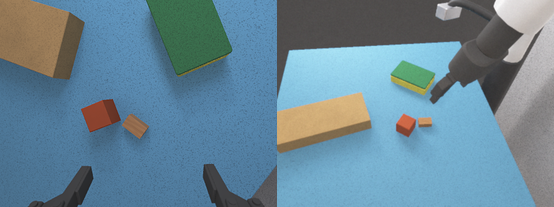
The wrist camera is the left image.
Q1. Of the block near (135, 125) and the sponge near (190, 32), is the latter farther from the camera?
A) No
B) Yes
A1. A

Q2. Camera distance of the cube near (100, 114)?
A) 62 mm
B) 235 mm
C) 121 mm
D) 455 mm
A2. B

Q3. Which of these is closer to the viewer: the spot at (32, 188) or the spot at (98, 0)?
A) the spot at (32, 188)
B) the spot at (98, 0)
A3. B

